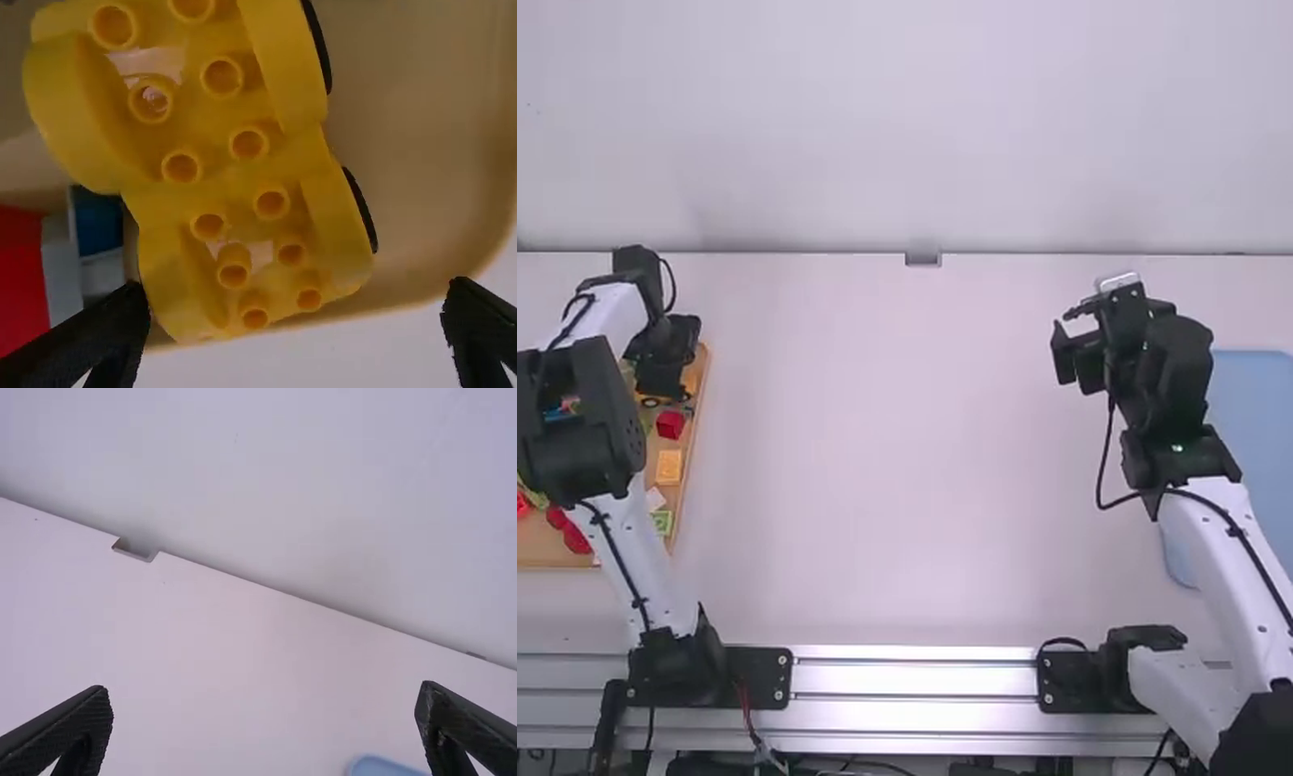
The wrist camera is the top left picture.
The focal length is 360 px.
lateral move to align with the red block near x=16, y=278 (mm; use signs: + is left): 73
